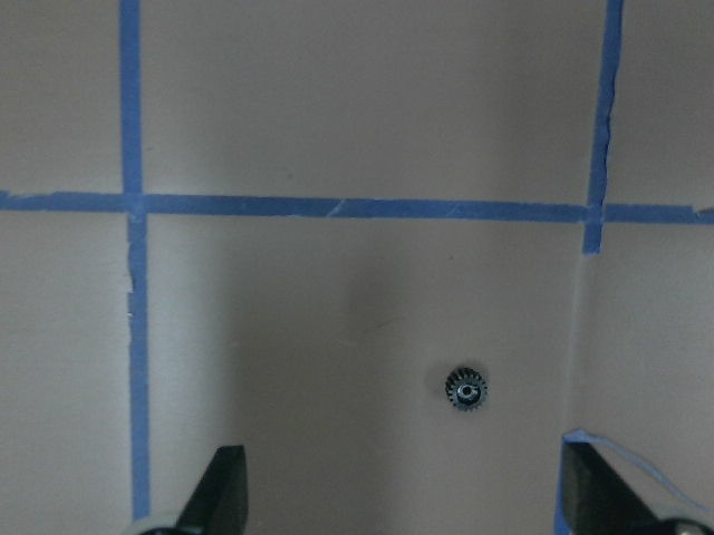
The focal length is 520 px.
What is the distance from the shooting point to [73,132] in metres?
0.259

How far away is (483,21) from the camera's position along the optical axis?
0.261m

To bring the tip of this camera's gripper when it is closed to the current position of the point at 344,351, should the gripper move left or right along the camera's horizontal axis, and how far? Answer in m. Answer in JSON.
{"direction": "left", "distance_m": 0.021}

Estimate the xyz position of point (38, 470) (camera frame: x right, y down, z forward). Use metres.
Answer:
(-0.177, 0.111, 0.284)

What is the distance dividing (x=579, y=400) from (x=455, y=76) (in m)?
0.192

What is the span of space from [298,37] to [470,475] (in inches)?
10.06

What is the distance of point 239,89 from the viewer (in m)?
0.260

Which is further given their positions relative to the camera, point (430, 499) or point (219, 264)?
point (430, 499)

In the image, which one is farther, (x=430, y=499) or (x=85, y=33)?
(x=430, y=499)

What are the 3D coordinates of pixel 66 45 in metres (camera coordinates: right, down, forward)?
(-0.144, -0.110, 0.253)

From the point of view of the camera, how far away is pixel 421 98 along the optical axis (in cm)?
26.5

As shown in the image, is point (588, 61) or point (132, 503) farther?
point (132, 503)

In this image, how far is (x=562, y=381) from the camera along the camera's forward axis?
0.957 feet

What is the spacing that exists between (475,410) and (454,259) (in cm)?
8.7

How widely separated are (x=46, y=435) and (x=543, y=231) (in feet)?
0.958

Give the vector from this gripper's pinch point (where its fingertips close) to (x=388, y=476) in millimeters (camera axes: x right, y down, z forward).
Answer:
(4, 60, 134)

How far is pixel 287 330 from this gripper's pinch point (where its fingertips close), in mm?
132

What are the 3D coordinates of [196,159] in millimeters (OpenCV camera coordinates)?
(-83, -56, 264)

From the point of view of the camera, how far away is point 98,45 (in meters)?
0.254

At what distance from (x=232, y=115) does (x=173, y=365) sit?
136mm

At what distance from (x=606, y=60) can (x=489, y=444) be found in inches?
8.52

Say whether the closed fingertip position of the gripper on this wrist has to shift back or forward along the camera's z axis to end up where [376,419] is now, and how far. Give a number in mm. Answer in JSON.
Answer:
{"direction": "forward", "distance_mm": 129}

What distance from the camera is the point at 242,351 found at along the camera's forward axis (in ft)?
0.918

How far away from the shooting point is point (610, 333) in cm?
28.9

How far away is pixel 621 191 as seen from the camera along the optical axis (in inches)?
10.93
